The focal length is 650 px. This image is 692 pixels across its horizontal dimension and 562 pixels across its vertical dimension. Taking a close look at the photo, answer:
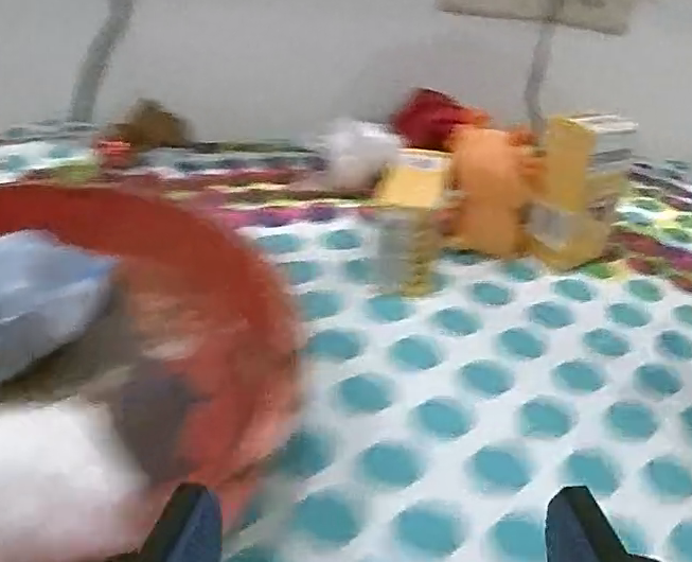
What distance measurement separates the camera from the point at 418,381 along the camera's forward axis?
27.2 centimetres

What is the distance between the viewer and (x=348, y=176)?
0.429 metres

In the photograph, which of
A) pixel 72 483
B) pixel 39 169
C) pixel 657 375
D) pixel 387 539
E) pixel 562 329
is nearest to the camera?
pixel 72 483

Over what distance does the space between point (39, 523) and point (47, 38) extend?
441mm

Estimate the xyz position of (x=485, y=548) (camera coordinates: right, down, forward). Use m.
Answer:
(0.045, 0.087, 0.197)

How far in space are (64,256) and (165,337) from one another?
64mm

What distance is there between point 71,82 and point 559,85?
415 mm

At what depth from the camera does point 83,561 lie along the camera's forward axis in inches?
6.72

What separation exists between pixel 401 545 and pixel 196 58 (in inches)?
16.60

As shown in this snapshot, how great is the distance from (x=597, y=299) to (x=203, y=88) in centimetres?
34.8

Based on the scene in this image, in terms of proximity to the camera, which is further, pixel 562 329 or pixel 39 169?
pixel 39 169

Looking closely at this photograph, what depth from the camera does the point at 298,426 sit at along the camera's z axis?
244 millimetres

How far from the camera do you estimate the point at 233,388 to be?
25.9 centimetres

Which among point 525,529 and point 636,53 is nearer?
point 525,529

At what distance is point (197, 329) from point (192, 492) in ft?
0.627

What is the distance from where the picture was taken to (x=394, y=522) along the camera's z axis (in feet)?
0.675

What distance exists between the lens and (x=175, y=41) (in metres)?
0.487

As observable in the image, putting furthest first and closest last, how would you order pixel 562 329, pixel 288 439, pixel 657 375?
pixel 562 329 → pixel 657 375 → pixel 288 439

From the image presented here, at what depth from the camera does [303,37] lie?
49.5 centimetres

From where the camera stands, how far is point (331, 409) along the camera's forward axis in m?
0.254

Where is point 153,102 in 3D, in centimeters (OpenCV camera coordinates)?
(-15.9, -14.8, 50.8)

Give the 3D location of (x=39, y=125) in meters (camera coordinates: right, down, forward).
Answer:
(-0.253, -0.130, 0.486)

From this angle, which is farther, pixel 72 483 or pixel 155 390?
pixel 155 390
